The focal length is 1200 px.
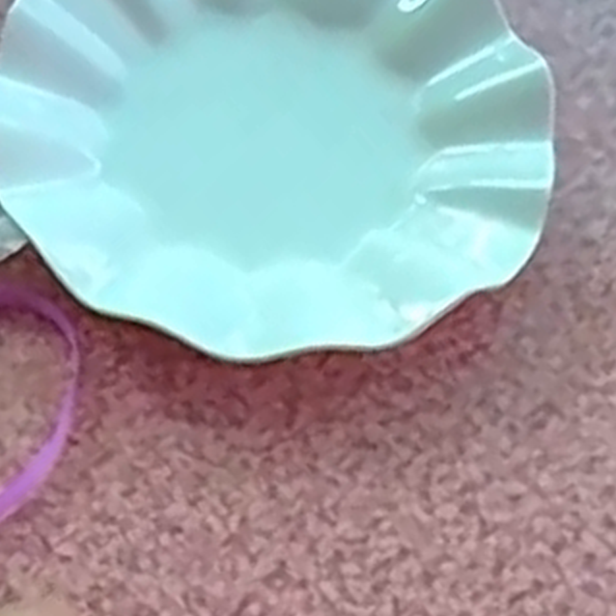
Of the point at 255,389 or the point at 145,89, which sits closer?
the point at 255,389

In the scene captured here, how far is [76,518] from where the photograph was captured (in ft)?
1.14

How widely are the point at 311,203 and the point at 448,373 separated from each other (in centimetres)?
7.1

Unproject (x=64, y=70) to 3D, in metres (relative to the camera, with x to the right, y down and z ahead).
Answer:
(-0.084, -0.082, 0.405)

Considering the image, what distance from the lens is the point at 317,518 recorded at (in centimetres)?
35.3

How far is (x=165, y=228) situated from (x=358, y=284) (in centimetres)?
6.5

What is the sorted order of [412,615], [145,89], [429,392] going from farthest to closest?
[145,89], [429,392], [412,615]

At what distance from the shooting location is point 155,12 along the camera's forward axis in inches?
16.78

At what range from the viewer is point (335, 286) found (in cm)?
37.7

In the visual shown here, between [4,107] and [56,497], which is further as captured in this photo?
[4,107]

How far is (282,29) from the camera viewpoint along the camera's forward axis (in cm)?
43.5

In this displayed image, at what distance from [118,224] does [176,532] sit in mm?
100

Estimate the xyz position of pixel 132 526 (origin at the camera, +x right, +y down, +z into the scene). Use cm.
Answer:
(-5.1, 6.3, 34.6)

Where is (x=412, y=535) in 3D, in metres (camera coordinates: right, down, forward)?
(0.030, 0.066, 0.354)

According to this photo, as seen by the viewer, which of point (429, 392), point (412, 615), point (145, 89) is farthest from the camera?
point (145, 89)

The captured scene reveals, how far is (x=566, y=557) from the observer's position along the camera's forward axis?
0.36 meters

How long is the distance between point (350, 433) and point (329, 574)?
0.04m

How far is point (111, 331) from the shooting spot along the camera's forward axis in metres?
0.38

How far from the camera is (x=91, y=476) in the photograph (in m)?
0.35

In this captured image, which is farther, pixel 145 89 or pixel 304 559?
pixel 145 89

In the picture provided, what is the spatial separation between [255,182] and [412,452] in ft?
0.34

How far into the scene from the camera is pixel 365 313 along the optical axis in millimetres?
369

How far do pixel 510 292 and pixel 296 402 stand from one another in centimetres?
8.1
